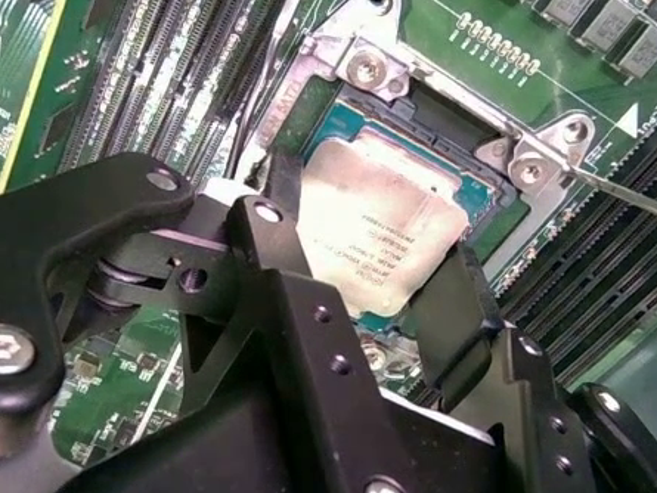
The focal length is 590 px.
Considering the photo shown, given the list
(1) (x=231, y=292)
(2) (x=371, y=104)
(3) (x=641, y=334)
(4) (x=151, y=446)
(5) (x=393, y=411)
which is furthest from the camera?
(3) (x=641, y=334)

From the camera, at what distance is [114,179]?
102mm

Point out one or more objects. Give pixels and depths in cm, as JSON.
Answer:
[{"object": "socket", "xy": [355, 61], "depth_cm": 13.1}, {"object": "cpu", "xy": [383, 228], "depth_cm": 14.9}]

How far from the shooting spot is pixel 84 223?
8.8 cm

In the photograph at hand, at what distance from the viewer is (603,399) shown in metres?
0.119

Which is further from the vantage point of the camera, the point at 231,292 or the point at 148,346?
the point at 148,346

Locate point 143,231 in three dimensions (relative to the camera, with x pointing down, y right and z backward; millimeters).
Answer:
(-3, -32, -101)

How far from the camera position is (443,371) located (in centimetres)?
13.4

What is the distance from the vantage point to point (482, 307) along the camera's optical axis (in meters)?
0.131

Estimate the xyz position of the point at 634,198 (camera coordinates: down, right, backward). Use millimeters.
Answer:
(-10, 64, -123)

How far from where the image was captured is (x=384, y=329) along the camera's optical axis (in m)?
0.170

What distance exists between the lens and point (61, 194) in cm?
9.2

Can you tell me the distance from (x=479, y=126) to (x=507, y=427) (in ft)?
0.245

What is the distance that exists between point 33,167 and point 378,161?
7.8 cm

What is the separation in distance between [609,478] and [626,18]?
9.4 cm

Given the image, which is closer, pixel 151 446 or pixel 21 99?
pixel 151 446

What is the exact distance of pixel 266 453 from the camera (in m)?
0.070

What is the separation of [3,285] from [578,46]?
125mm
